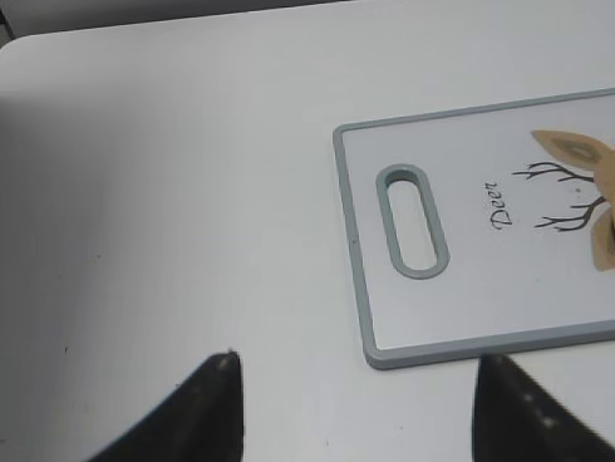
distance between the cutting board seen at (368, 280) and the slotted handle seen at (412, 220) (centimeters): 6.3
range point (294, 217) to point (467, 137) (centimeters): 15.7
point (526, 313)/the slotted handle seen at (412, 220) farther from lens: slotted handle seen at (412, 220)
distance from camera to the cutting board seen at (368, 280) (centimeters): 41.6
depth of point (406, 293) (centimeters): 40.6
point (512, 369) depth (from camera) (centimeters): 10.8
